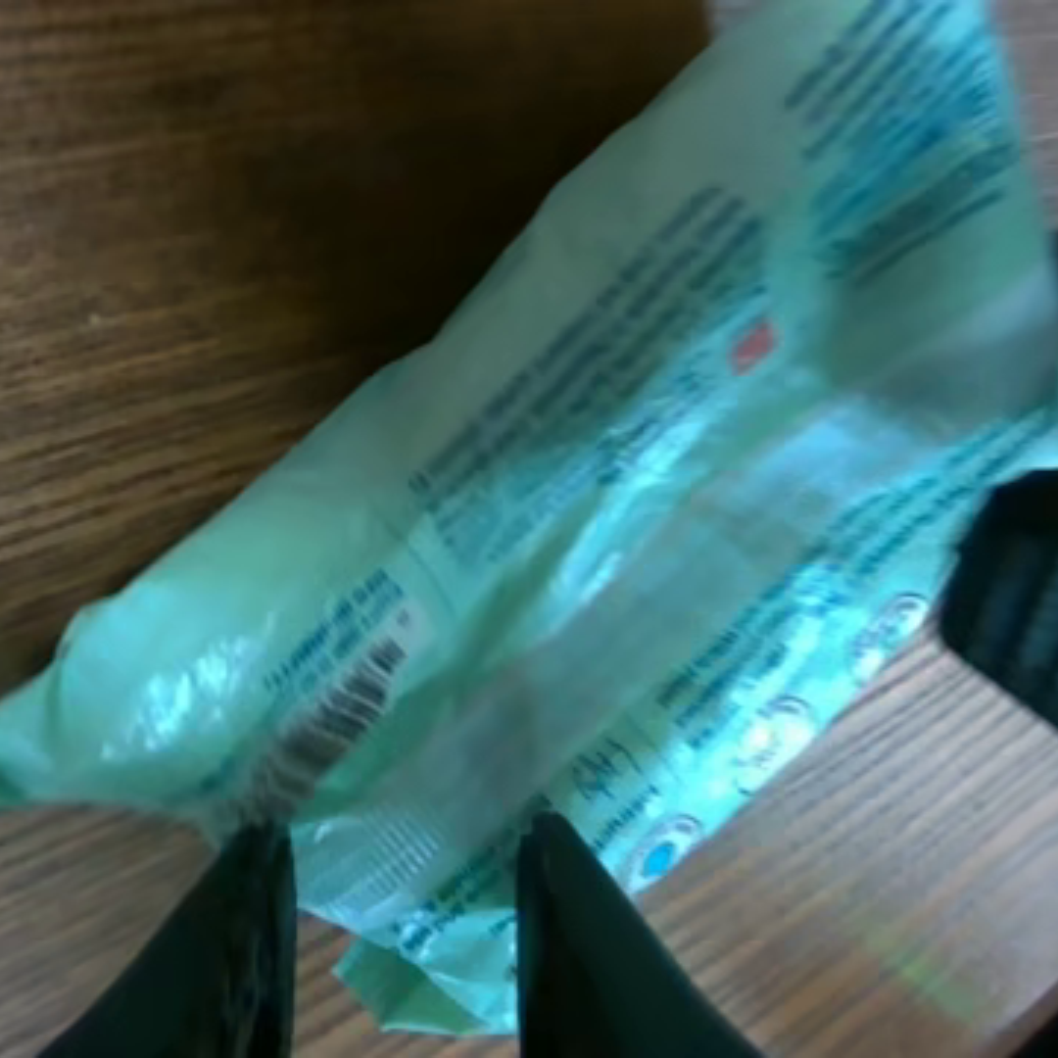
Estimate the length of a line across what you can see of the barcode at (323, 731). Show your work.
Real size ≈ 2.3 cm
Edges: (244, 820), (403, 643)
Size in the image = sqrt((403 - 244)^2 + (820 - 643)^2) = 238 px
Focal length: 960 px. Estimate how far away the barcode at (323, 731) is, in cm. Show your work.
Distance from the camera = focal length * real size / size in the image = 960 * 2.3 / 238 = 9.3 cm
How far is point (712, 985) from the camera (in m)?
0.189
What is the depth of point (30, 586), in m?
0.092
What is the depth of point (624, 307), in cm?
9.0
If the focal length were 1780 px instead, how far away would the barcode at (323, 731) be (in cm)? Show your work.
Distance from the camera = focal length * real size / size in the image = 1780 * 2.3 / 238 = 17.2 cm
